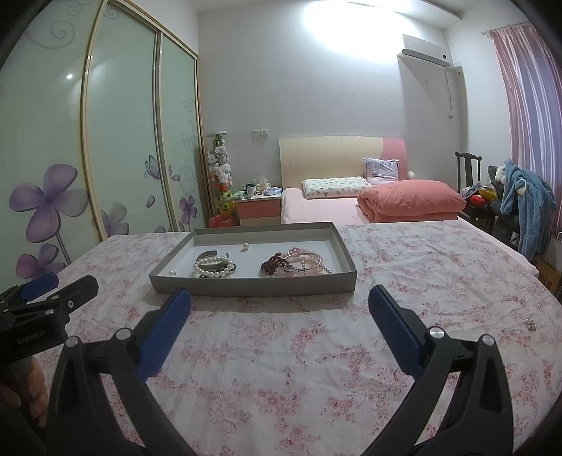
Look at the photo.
1. distance from camera to the surface at (178, 349)?
A. 45.0 centimetres
B. 20.5 centimetres
C. 98.8 centimetres
B.
2. Need depth of the surface at (348, 314) from the camera.
A. 12.1 centimetres
B. 24.9 centimetres
B.
3. So how far away from us is the surface at (421, 80) in this picture?
A. 46.4 centimetres
B. 180.3 centimetres
C. 355.3 centimetres
D. 91.5 centimetres
B.
4. The surface at (421, 80) and the surface at (455, 197): distance?
A. 195.5 centimetres
B. 366.5 centimetres
A.
5. Relative to the surface at (455, 197), how far back does the surface at (400, 145) sit?
A. 103.1 centimetres
B. 51.4 centimetres
C. 12.8 centimetres
D. 25.7 centimetres
A.
6. distance the surface at (400, 145) and the surface at (348, 314)
A. 530.2 centimetres
B. 116.9 centimetres
C. 248.9 centimetres
D. 54.9 centimetres
C.
7. Tell me which of the surface at (284, 393) and the surface at (228, 149) sits nearer to the lens.
A. the surface at (284, 393)
B. the surface at (228, 149)
A.
8. If I drew a straight line from the surface at (284, 393) to the surface at (228, 149), how long would it be?
A. 415.2 centimetres
B. 241.5 centimetres
C. 713.9 centimetres
D. 1227.3 centimetres
B.
